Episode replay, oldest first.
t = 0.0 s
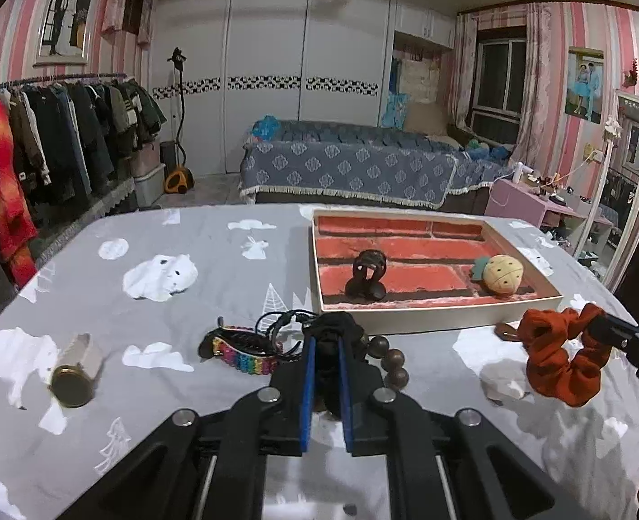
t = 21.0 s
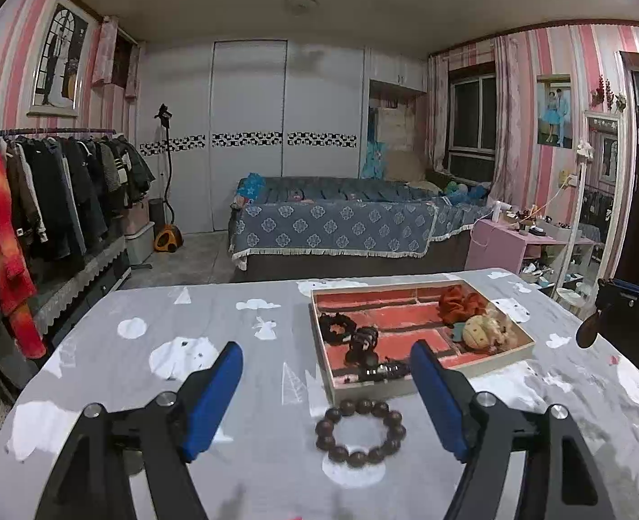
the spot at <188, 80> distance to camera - 2.66 m
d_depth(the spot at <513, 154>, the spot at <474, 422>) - 1.91 m
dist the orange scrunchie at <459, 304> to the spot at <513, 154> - 2.42 m
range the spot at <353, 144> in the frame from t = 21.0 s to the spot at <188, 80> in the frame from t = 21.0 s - 2.34 m
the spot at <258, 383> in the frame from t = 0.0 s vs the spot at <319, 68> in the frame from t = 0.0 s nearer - the spot at <258, 383> in the frame from t = 0.0 s
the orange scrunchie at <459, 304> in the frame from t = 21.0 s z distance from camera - 0.45 m
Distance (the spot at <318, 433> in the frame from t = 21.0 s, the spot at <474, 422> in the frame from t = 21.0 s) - 0.24 m
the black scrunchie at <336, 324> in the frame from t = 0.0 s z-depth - 0.13 m
